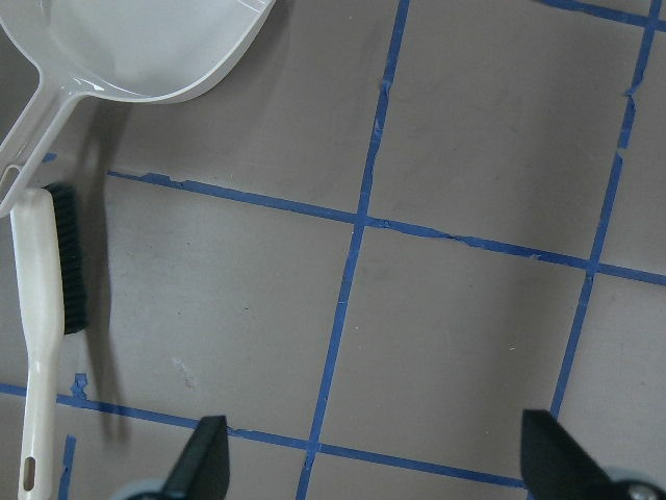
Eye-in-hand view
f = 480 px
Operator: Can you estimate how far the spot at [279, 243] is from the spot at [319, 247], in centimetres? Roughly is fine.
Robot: 4 cm
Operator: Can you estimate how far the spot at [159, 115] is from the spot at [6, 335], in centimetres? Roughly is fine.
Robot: 27 cm
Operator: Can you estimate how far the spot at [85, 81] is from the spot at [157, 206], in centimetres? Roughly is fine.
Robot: 12 cm
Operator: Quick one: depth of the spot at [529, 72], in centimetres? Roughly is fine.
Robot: 46 cm
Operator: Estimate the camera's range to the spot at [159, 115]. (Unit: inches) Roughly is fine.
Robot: 18 in
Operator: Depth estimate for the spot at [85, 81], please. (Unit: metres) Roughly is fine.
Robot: 0.42 m
